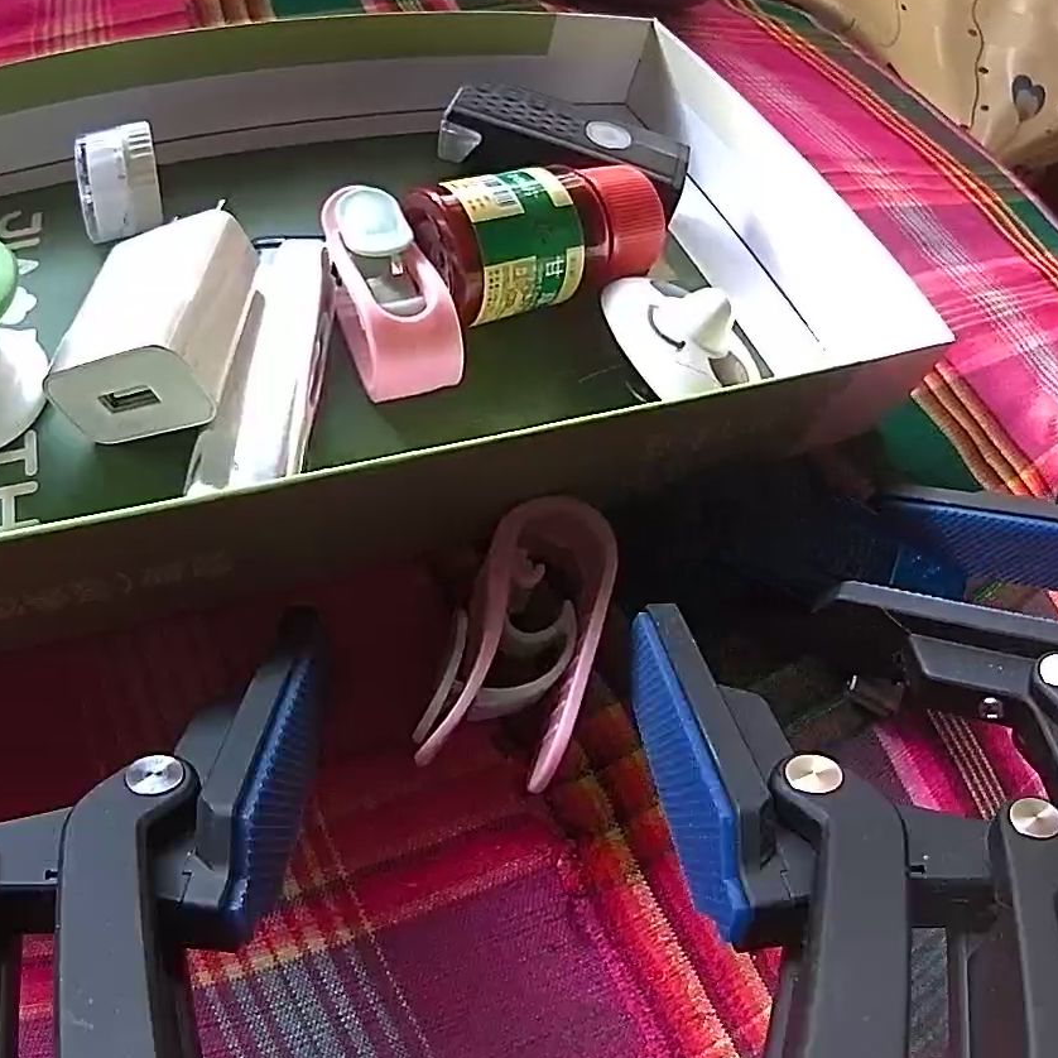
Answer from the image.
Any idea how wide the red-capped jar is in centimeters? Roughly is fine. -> Roughly 3 cm.
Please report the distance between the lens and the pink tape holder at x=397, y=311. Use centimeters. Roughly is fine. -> Roughly 15 cm.
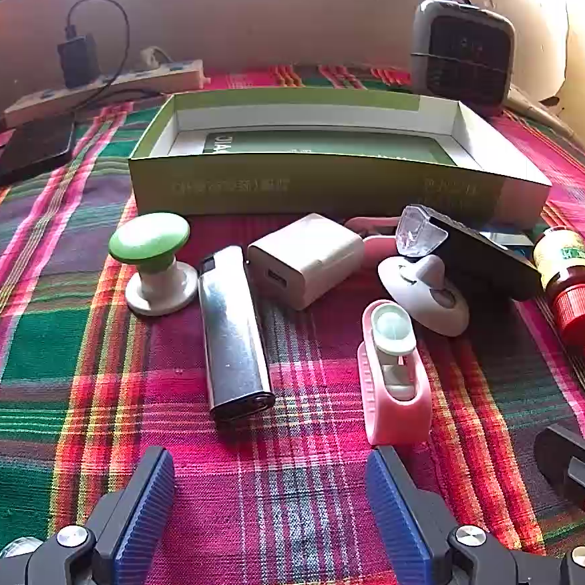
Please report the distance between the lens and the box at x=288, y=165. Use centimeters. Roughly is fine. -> Roughly 19 cm.
